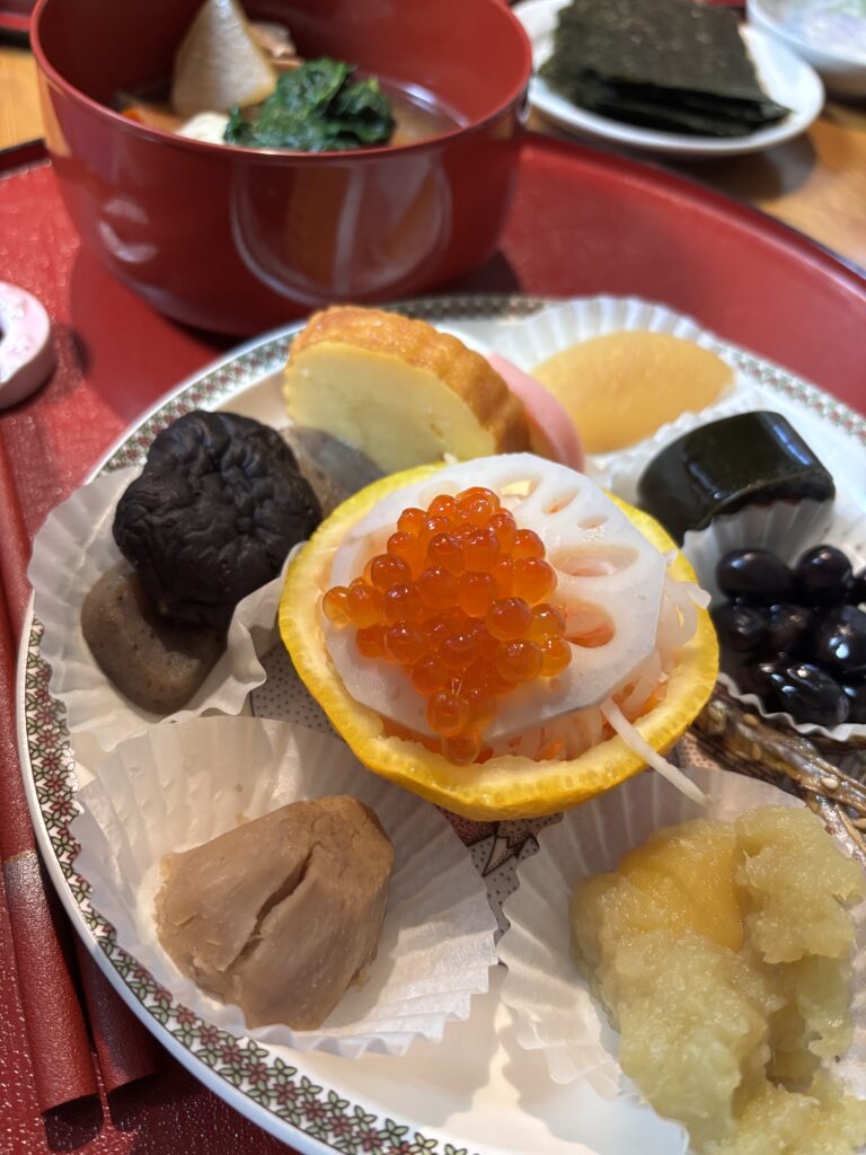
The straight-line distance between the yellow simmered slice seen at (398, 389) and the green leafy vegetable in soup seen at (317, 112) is 79 mm.
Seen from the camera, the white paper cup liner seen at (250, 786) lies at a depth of 215 mm.
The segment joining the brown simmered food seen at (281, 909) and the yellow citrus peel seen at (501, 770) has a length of 37 mm.
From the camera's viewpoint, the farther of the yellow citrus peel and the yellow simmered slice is the yellow simmered slice.
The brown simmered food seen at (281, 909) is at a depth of 191 mm.
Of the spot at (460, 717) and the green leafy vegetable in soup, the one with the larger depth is the green leafy vegetable in soup.
